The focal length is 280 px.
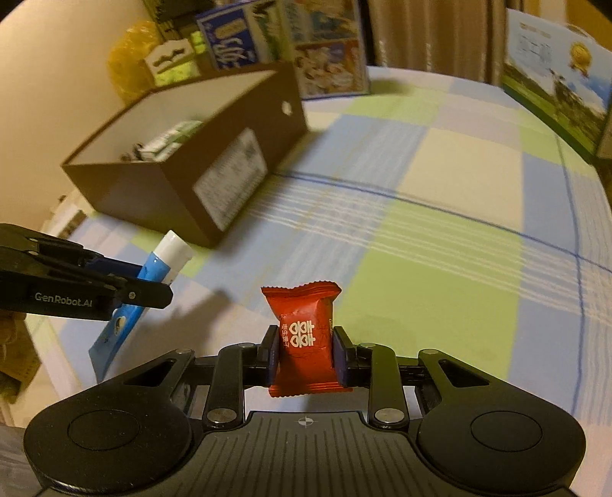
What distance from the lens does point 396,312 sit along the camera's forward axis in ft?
0.710

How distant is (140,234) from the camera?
0.339 m

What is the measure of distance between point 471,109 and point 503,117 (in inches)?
2.43

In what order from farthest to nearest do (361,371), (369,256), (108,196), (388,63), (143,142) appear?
(388,63), (143,142), (108,196), (369,256), (361,371)

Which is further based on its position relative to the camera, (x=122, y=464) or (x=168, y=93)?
(x=168, y=93)

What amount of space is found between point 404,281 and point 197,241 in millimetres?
213

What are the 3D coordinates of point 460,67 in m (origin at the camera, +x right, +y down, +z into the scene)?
(0.783, -1.000, 1.045)

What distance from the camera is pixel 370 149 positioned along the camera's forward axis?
35.1 cm

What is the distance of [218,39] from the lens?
0.377 m

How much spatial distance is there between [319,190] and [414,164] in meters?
0.123

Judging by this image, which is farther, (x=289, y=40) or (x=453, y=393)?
(x=289, y=40)

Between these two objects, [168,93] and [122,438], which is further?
[168,93]

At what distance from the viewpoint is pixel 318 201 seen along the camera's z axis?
1.014 feet

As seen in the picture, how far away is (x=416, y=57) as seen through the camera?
3.675 ft

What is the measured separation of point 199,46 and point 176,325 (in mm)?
1610

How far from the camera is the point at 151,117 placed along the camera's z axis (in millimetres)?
470

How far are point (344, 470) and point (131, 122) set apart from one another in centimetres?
61.2

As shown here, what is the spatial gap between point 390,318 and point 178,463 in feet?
0.642

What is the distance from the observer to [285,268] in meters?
0.263

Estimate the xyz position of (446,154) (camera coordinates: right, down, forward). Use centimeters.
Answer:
(18.2, -14.3, 32.2)

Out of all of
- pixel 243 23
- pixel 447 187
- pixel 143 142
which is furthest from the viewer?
pixel 143 142

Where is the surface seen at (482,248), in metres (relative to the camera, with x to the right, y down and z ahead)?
(0.165, -0.014, 0.233)

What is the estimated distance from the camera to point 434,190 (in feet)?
0.943
